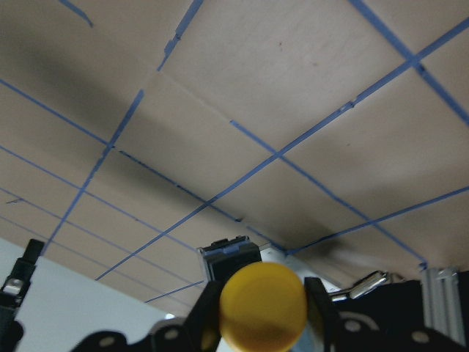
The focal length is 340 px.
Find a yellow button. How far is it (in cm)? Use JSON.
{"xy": [262, 298], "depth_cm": 13.9}
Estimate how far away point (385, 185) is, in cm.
58.3
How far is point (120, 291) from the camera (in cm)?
150.9
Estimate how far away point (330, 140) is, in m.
0.532
